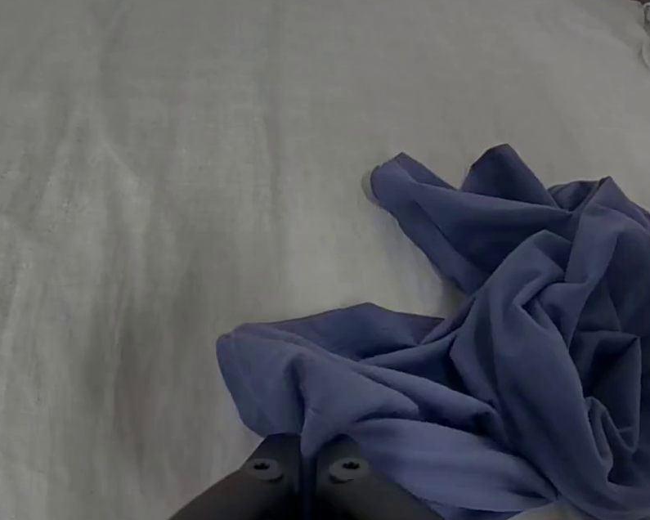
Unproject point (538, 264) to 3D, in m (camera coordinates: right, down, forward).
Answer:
(0.103, 0.003, 0.209)

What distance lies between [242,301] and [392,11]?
393 mm

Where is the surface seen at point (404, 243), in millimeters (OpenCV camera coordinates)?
(49, -10, 285)

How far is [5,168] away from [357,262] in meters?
0.228

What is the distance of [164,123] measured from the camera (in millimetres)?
291

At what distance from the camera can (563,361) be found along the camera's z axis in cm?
17.4

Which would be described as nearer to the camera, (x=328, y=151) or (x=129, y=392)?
(x=129, y=392)

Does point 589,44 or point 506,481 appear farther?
point 589,44

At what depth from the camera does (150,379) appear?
204 millimetres

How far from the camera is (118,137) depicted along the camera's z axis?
27.5 centimetres

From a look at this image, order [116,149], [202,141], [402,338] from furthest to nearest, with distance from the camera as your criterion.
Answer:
[202,141]
[116,149]
[402,338]

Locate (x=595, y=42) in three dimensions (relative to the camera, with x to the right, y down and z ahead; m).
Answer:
(0.424, -0.332, 0.590)

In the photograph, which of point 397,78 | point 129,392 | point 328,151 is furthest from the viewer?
point 397,78

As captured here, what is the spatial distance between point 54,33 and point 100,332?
0.930 ft

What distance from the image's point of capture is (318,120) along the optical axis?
1.077 ft

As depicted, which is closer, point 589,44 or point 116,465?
point 116,465

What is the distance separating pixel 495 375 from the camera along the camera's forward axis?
0.188 metres

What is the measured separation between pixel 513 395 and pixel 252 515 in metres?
0.138

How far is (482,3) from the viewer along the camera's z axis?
546 mm

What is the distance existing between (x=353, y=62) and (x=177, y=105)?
0.165 meters

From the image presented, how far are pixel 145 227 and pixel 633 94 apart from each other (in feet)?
2.030

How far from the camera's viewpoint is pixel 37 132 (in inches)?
10.32

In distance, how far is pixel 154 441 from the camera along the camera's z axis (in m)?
0.189
